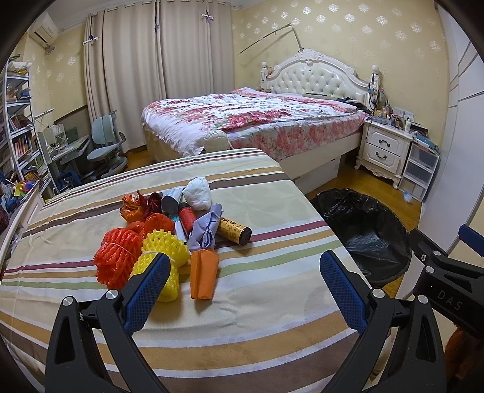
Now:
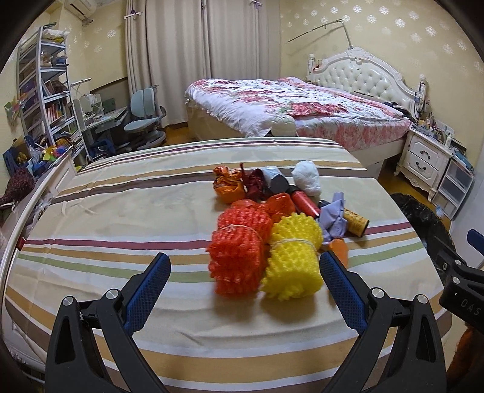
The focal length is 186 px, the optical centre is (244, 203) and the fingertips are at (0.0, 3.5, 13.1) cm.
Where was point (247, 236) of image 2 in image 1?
[113, 251]
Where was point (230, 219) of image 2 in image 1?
[106, 238]
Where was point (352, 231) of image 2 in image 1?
[232, 240]
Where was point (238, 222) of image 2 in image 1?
[110, 241]
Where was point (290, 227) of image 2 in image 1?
[149, 242]
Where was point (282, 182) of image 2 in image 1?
[171, 201]
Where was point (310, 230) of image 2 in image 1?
[165, 244]
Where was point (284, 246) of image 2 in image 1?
[140, 258]
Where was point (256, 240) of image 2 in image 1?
[122, 254]
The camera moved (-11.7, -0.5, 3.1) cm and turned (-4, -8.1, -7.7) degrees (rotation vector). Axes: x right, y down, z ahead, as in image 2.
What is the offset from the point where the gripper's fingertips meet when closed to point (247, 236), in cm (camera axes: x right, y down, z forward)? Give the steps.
Match in image 1: (113, 251)
Lens distortion: too large to triangulate
Depth by eye ≈ 13.7 cm
Right of the camera = (x - centre x) · depth / focal length = (247 - 244) · 13.7 / 186 = 0.2 cm
Down from the camera = (y - centre y) · depth / focal length = (236 - 203) · 13.7 / 186 = 2.4 cm
Offset = (right, down, depth) - fingertips = (0.2, 2.4, 13.7) - (0.0, 3.5, 13.1) = (0.2, -1.1, 0.6) cm
Would the fingertips close on that exact spot? maybe
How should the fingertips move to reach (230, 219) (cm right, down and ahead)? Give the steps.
Match in image 1: (106, 238)
Lens distortion: too large to triangulate
Depth by eye ≈ 15.0 cm
Right of the camera = (x - centre x) · depth / focal length = (230 - 244) · 15.0 / 186 = -1.1 cm
Down from the camera = (y - centre y) · depth / focal length = (219 - 203) · 15.0 / 186 = 1.3 cm
Offset = (right, down, depth) - fingertips = (-1.1, 1.3, 15.0) - (0.0, 3.5, 13.1) = (-1.1, -2.2, 1.9) cm
Would the fingertips close on that exact spot? no
